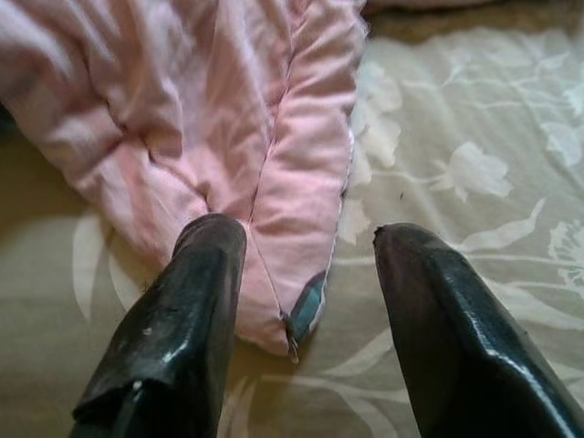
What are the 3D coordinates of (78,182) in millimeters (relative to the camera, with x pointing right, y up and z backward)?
(-107, 17, -188)

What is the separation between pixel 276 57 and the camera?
21.6 centimetres

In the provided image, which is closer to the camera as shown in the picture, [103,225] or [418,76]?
[103,225]

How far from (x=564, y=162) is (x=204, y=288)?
0.964ft

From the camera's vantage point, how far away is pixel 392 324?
96 mm

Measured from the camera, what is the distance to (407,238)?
0.087m

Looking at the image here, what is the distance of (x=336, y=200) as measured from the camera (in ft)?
0.667

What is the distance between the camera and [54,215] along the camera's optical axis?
191mm

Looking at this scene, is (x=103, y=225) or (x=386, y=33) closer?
(x=103, y=225)

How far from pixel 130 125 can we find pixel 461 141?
215 millimetres

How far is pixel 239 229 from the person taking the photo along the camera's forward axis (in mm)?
100

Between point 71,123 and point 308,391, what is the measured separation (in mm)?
182

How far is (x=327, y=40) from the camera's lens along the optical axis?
0.725 ft

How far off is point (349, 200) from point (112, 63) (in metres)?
0.148

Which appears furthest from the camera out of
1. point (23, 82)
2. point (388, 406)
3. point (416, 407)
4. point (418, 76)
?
point (418, 76)

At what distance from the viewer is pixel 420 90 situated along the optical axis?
0.267 metres

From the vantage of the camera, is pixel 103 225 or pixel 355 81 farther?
pixel 355 81

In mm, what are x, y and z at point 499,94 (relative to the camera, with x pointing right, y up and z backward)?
(164, 94, -276)

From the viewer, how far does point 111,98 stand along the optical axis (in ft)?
0.619

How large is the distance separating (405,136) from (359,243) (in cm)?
9.0

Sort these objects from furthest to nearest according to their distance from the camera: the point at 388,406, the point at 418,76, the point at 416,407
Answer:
1. the point at 418,76
2. the point at 388,406
3. the point at 416,407

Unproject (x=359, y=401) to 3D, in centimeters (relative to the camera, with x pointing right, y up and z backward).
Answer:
(3.9, -9.9, -19.3)

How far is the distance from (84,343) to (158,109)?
12.5cm
